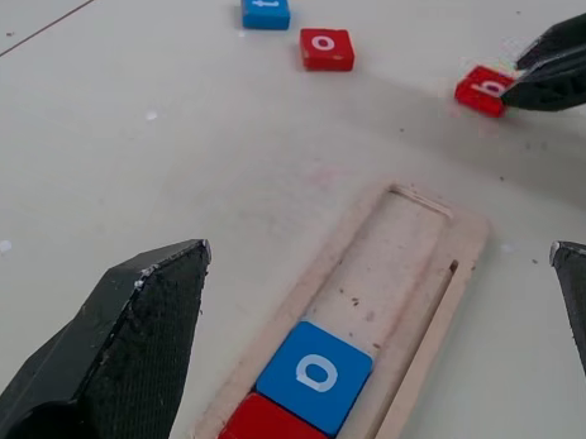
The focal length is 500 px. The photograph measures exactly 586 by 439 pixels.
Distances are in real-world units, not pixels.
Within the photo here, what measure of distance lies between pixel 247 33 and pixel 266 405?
9.30 inches

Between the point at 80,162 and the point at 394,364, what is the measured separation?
6.67 inches

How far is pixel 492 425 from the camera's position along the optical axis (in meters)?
0.172

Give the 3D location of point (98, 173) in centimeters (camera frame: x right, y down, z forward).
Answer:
(-8.9, -2.1, 23.8)

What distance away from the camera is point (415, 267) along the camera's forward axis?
0.696 ft

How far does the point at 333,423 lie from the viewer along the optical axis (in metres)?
0.163

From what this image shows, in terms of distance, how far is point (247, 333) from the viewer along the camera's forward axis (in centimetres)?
19.3

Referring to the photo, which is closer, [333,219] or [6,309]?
[6,309]

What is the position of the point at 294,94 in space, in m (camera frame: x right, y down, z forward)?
(0.001, -0.071, 0.284)

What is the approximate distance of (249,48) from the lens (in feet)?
1.014

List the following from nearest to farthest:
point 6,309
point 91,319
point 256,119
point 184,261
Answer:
point 91,319, point 184,261, point 6,309, point 256,119

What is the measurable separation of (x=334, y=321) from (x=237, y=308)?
39 mm

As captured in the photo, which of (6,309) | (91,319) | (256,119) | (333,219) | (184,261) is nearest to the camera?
(91,319)

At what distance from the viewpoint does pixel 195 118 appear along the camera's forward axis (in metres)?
0.266

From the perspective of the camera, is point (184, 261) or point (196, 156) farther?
point (196, 156)

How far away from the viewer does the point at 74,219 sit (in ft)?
0.727

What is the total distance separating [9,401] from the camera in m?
0.061

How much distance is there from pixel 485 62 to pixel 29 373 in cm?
32.5

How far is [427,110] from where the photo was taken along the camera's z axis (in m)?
0.284

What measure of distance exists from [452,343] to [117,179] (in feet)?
0.540

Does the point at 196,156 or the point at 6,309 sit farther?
the point at 196,156

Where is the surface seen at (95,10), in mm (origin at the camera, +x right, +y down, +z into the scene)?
(-123, -131, 321)
